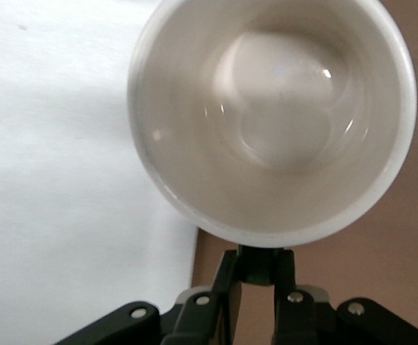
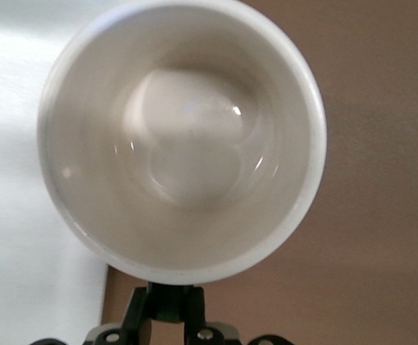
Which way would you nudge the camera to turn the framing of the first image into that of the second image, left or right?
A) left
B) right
B)
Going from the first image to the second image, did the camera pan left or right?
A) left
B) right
B)
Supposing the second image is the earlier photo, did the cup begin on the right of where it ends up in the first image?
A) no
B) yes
A)
